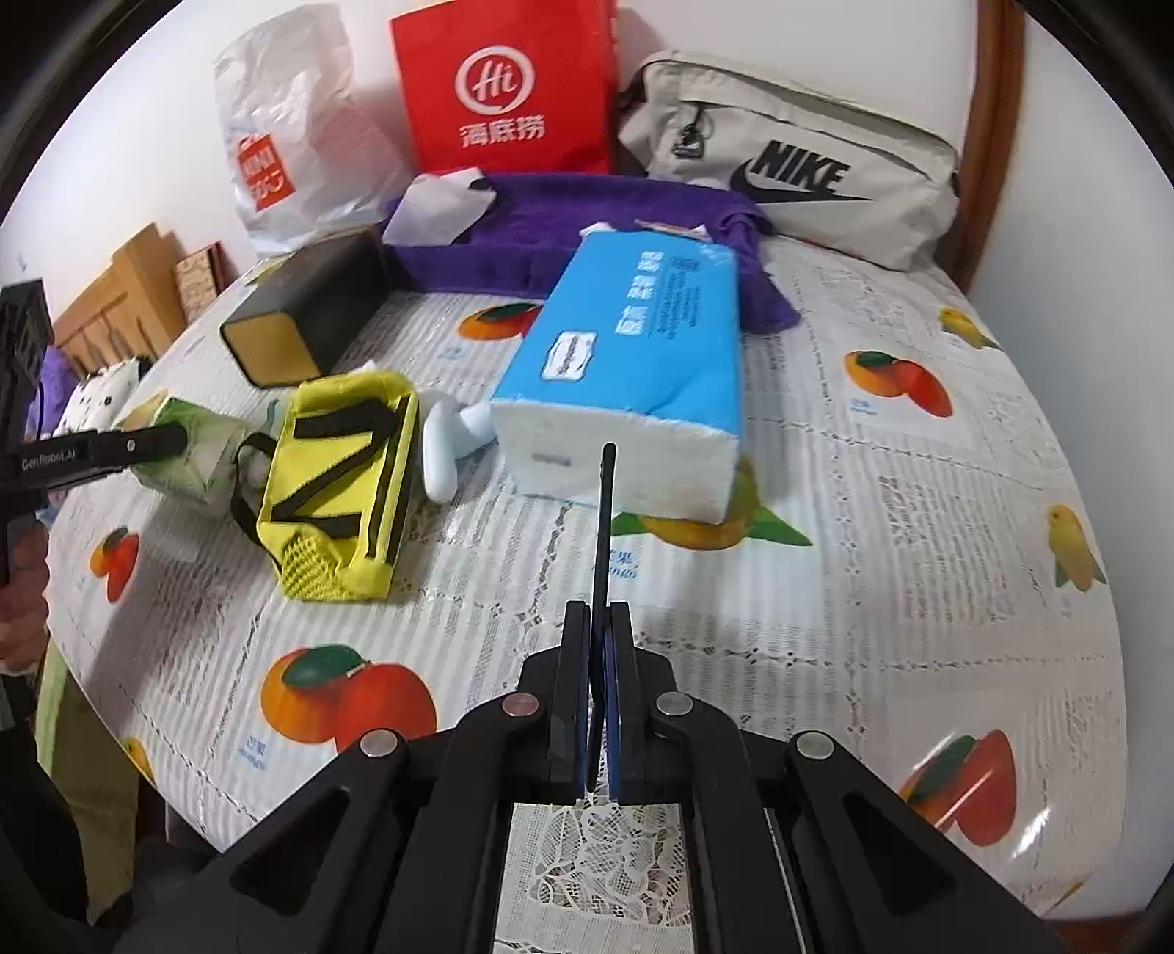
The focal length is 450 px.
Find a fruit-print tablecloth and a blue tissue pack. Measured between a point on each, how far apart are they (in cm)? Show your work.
Fruit-print tablecloth: at (916, 514), depth ≈ 18.1 cm
Blue tissue pack: at (630, 374), depth ≈ 15.2 cm
Offset in the image plane ≈ 15.3 cm
Depth offset = 18.1 - 15.2 = 2.9 cm
Distance = √(offset in the image plane² + depth offset²) = √(15.3² + 2.9²) = 15.6 cm
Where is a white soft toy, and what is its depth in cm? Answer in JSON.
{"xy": [456, 448], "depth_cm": 19.6}
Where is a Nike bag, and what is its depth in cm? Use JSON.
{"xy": [793, 161], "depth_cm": 30.5}
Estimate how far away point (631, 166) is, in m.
0.422
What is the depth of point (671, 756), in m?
0.069
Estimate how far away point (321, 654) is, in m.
0.151
